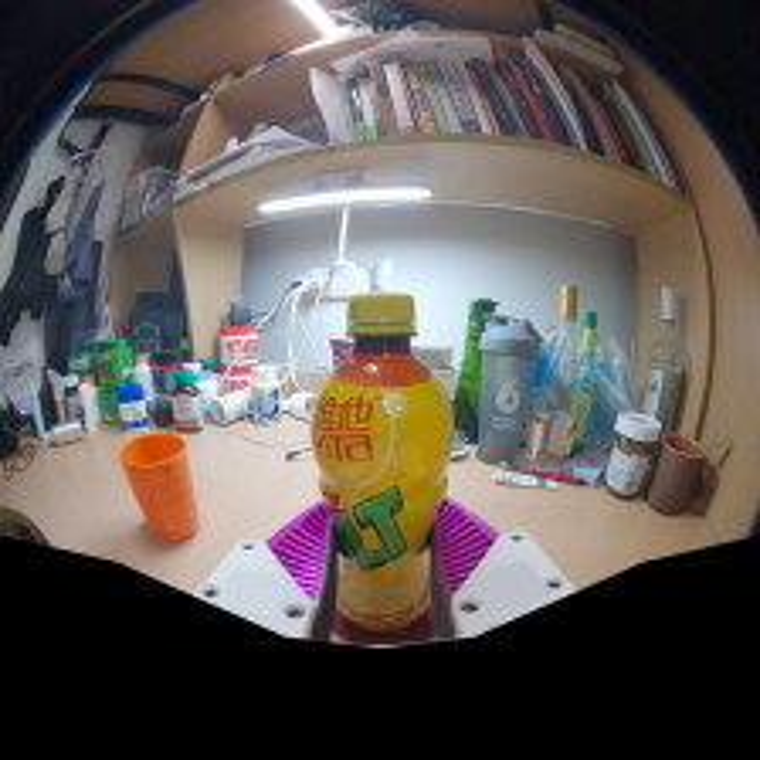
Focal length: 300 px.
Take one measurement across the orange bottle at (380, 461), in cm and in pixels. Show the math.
Physical size: about 4.7 cm
Opposite edges: (320, 461), (446, 461)
Size in pixels = 446 - 320 = 126 px
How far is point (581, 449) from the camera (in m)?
0.42
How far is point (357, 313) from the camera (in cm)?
10.4
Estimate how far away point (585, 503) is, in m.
0.29
